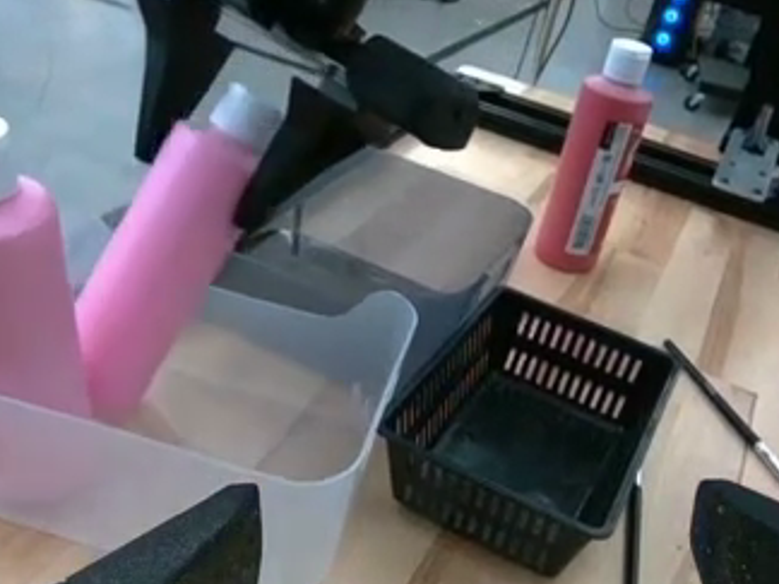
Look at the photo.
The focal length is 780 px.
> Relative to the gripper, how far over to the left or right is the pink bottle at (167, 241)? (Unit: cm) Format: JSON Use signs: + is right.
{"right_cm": -11.7}
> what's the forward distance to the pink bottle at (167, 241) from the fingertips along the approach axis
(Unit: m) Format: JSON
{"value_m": 0.246}
